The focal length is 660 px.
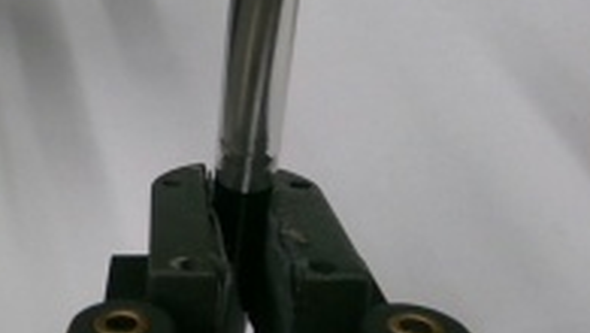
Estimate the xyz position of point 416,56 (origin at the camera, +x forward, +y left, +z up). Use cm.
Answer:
(27.4, -4.6, 4.4)

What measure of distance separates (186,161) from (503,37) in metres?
0.133

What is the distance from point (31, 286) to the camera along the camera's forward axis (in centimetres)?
22.2

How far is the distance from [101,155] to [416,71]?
0.418 feet

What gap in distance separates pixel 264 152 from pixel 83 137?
7.16 inches

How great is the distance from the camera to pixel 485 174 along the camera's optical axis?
0.800 feet

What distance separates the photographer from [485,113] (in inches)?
10.17

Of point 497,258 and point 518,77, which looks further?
point 518,77

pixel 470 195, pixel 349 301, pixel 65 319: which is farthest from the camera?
pixel 470 195

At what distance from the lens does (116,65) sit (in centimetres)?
27.8

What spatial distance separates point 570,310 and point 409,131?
7.8 cm

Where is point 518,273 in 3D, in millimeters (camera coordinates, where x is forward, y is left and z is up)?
(224, -68, -34)

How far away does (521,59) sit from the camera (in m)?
0.272

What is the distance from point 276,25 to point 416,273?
0.510 ft

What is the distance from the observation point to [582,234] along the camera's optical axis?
232 mm

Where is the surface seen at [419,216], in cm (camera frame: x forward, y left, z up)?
(23.5, -4.0, -1.7)

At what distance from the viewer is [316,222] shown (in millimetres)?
93

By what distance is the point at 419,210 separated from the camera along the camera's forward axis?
23.7 centimetres

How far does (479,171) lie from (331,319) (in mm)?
177

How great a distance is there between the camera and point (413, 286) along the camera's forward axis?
0.728 ft

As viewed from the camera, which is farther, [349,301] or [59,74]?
[59,74]

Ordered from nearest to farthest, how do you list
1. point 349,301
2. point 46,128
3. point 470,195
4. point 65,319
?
point 349,301 → point 65,319 → point 470,195 → point 46,128
